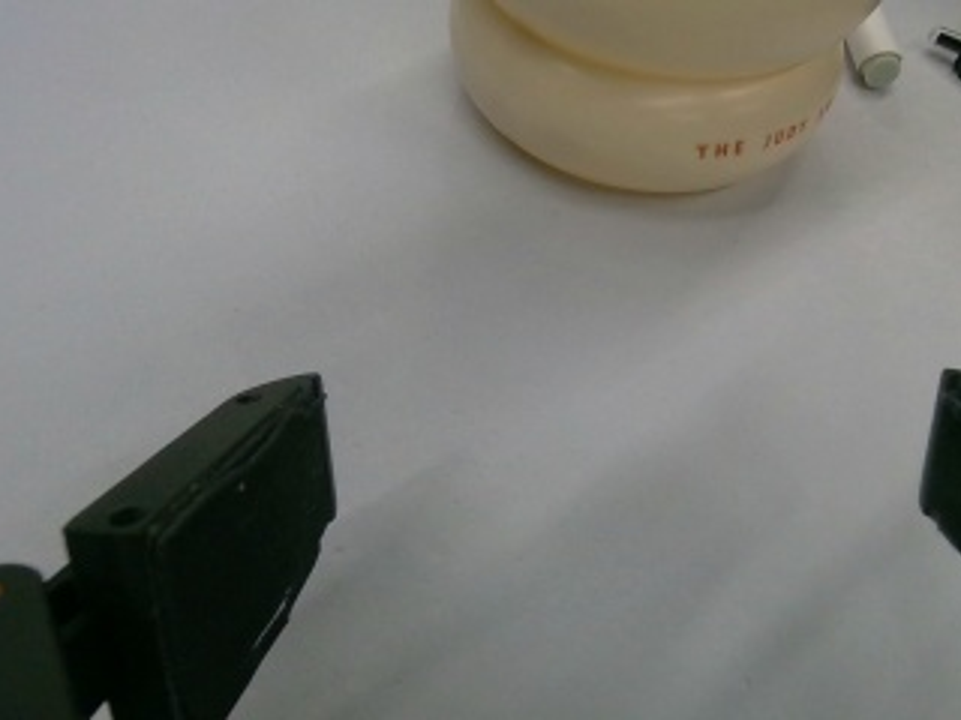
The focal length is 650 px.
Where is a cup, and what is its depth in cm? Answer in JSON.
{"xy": [644, 106], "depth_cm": 14.2}
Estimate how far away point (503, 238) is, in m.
0.158
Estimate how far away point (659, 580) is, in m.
0.117
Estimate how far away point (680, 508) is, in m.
0.125
